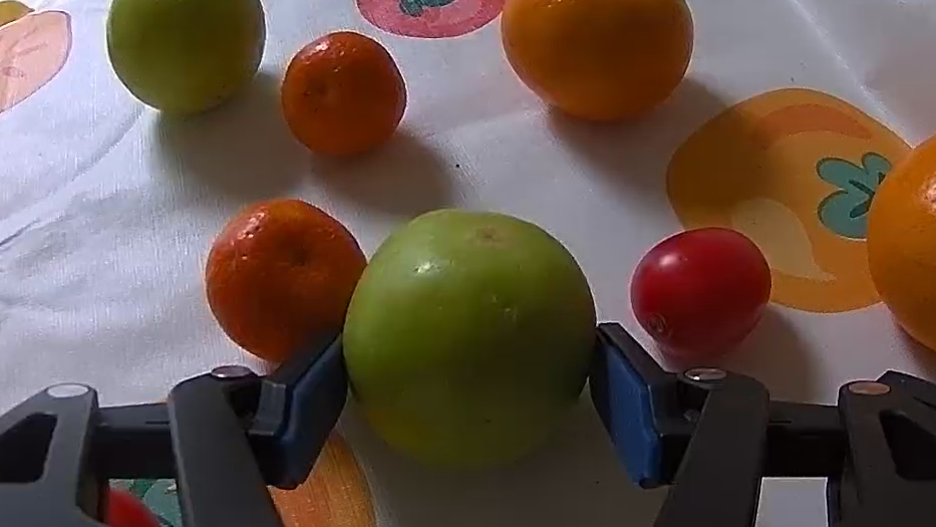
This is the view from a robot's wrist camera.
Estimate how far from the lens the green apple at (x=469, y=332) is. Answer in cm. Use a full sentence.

The camera is separated from the green apple at (x=469, y=332) by 12.4 centimetres.

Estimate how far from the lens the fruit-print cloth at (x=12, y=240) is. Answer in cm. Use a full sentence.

The camera is separated from the fruit-print cloth at (x=12, y=240) by 20.6 centimetres.

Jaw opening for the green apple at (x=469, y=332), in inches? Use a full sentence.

A gripper closing on the green apple at (x=469, y=332) needs an opening of about 1.8 inches.

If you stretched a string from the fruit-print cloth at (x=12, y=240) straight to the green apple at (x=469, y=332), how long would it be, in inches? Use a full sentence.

Measured point to point, the fruit-print cloth at (x=12, y=240) and the green apple at (x=469, y=332) are 6.6 inches apart.

